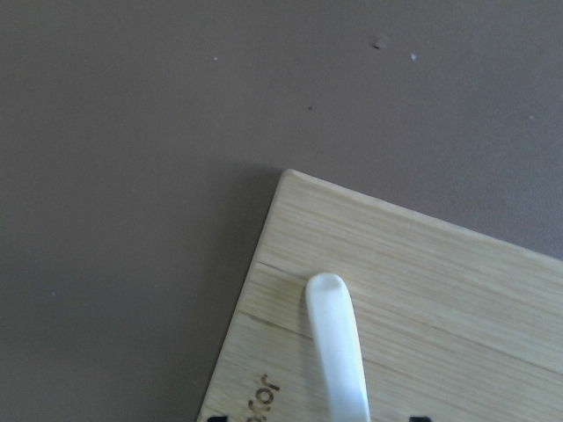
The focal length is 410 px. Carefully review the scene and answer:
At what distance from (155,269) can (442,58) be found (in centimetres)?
16.1

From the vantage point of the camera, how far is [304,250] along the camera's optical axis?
6.58 inches

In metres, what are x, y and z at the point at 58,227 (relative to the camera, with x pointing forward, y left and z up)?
(0.199, 0.110, -0.009)

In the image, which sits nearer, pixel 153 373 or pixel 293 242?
pixel 293 242

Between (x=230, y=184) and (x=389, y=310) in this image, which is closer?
(x=389, y=310)

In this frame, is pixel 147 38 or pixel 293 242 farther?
pixel 147 38

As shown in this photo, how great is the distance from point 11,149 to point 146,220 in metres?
0.08

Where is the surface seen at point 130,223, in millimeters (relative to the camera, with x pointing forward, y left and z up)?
(195, 73, -7)

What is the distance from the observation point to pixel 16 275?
20.3 centimetres

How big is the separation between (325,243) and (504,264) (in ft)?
0.23

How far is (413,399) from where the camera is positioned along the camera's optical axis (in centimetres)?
16.4

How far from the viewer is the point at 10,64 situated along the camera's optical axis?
200 millimetres

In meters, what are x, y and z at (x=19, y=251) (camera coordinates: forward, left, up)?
(0.202, 0.131, -0.021)

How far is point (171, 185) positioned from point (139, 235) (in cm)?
2.8

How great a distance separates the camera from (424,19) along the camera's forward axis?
176 mm

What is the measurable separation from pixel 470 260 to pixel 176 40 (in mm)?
161

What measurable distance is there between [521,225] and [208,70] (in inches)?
6.10

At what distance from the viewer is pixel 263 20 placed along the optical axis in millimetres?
184

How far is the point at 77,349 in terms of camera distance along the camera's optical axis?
0.20 meters

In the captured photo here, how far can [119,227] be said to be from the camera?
196mm

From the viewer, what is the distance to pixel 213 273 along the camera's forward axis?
190mm
